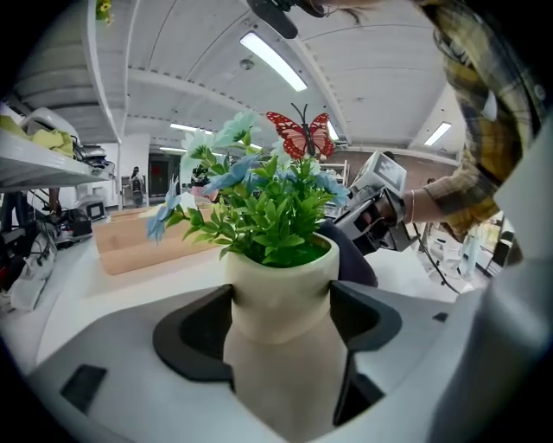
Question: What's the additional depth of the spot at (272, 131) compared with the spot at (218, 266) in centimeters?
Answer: That's about 359.8 cm.

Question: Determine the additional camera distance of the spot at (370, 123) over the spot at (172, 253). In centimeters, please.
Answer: I'd say 232.5 cm.

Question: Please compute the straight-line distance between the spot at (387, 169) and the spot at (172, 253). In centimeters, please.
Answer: Close to 38.6 cm.

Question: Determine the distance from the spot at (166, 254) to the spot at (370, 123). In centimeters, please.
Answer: About 434.3 cm, straight-line.

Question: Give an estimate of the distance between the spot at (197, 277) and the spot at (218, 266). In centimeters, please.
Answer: Looks like 3.8 cm.

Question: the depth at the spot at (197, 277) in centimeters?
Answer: 16.3 cm or so.

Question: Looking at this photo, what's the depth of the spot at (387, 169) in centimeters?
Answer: 17.0 cm or so.

